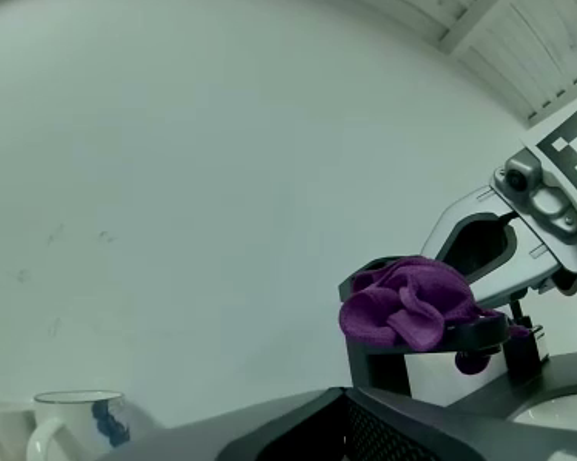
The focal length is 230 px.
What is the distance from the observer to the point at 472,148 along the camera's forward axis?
0.639 metres

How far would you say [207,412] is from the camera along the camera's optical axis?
7.15 inches

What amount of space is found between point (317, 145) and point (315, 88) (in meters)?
0.194

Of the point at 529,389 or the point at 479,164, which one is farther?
the point at 479,164

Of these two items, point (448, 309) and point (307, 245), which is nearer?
point (448, 309)

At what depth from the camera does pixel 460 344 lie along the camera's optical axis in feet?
0.302

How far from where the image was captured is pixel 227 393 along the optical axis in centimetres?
19.4

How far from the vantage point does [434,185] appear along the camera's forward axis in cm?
44.2

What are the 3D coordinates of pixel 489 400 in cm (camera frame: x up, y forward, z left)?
(-21.5, 17.6, -25.4)

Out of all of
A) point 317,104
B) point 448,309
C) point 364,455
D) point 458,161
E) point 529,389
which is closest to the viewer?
point 364,455

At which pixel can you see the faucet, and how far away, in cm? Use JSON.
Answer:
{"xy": [386, 366], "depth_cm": 16.3}

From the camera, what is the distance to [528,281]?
9.8 centimetres

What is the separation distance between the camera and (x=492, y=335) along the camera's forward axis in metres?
0.084

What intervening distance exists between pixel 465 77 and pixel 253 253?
6.446ft

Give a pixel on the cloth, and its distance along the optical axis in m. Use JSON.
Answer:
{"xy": [408, 302], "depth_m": 0.117}

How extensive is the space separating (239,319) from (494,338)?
22.3 cm

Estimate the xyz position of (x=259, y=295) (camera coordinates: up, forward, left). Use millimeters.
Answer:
(-70, 251, 33)

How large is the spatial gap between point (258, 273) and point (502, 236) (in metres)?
0.241

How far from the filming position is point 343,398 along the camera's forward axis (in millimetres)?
86
